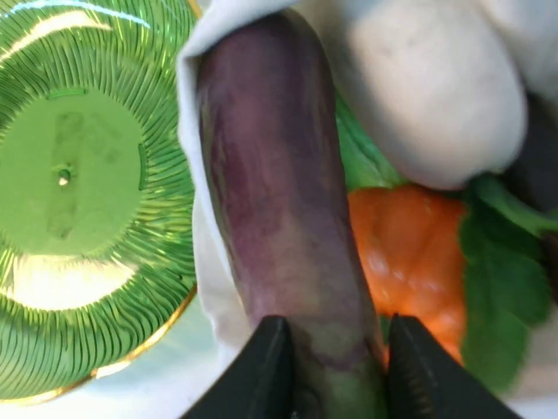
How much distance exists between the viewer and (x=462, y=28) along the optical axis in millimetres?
172

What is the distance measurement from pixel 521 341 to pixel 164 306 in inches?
6.99

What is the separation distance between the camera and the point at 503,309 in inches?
7.05

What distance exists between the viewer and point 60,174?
0.302m

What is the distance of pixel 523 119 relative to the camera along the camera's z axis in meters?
0.175

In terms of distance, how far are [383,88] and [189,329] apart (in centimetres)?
18.1

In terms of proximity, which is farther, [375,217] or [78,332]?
[78,332]

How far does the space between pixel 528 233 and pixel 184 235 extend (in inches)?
6.74

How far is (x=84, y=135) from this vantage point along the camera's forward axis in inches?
11.81

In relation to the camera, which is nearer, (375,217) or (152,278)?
(375,217)

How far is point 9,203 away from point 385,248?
219mm

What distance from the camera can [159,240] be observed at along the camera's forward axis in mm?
287

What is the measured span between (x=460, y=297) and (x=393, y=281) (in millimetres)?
25

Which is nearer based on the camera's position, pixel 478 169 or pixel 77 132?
pixel 478 169

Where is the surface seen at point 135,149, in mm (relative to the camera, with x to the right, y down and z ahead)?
(-78, -33, 295)

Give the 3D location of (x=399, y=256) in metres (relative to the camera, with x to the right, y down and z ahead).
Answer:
(0.045, 0.017, 0.193)

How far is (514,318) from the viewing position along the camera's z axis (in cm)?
17.9

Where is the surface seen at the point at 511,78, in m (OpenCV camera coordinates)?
(0.078, -0.044, 0.173)

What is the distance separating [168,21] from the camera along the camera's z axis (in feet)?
0.900

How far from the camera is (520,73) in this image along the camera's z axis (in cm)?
17.8

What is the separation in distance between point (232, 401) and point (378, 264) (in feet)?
0.402
